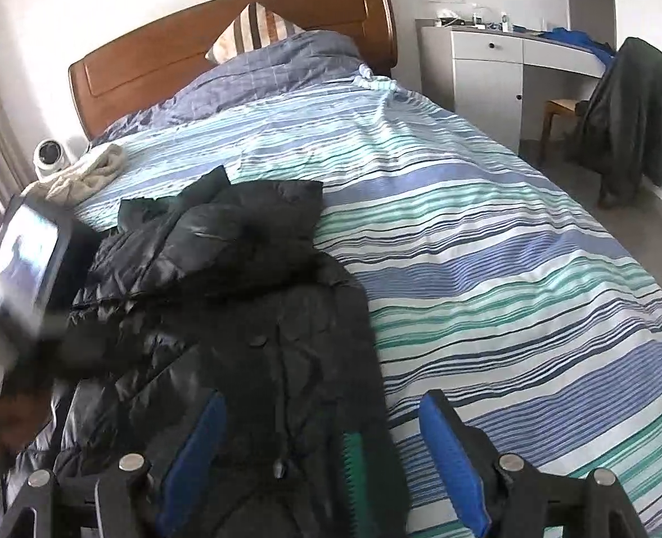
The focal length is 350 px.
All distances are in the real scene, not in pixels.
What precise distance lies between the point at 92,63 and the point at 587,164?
2.67m

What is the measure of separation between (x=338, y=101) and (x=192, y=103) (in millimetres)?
769

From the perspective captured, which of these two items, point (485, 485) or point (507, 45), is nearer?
point (485, 485)

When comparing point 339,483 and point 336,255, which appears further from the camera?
point 336,255

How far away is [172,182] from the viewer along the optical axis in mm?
724

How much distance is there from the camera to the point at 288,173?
0.62m

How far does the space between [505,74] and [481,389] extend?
1761mm

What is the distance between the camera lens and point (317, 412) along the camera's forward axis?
21.5 cm

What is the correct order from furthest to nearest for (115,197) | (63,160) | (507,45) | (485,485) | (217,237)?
(63,160) > (507,45) > (115,197) > (217,237) > (485,485)

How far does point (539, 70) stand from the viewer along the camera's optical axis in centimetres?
146.8

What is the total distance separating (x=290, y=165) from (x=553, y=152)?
1.86m

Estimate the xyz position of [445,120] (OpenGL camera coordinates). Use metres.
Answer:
(0.328, 0.428, -0.883)

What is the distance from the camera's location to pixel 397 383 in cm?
26.0

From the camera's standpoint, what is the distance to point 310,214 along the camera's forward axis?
0.46 m

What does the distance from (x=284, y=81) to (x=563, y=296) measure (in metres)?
1.36

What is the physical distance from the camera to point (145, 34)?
1312mm

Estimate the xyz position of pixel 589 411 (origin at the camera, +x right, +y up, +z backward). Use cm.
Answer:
(21.0, -10.8, -20.1)

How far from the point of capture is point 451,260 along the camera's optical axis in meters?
0.37

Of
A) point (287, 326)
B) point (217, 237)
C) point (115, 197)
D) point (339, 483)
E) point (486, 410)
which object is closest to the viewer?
point (339, 483)

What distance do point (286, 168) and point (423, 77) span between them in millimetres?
1584

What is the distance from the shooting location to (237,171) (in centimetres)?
68.5

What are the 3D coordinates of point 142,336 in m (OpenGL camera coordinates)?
(-0.180, -0.062, -0.289)

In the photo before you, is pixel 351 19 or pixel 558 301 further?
pixel 351 19
